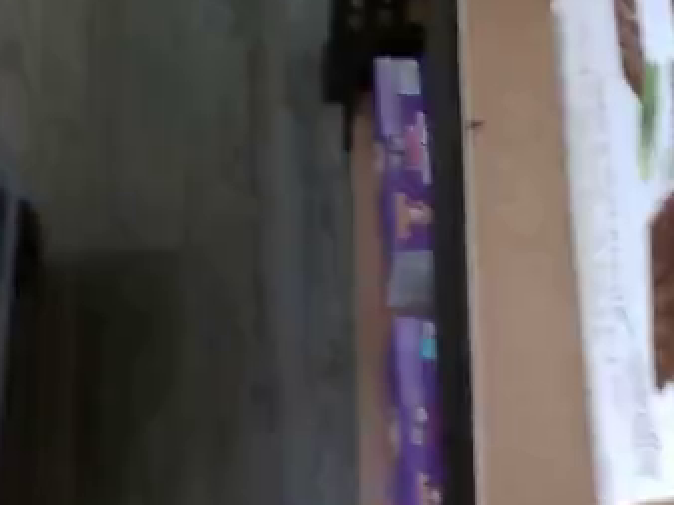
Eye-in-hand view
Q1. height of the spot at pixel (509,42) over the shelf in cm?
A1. About 0.0 cm.

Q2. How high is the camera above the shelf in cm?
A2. About 30.9 cm.

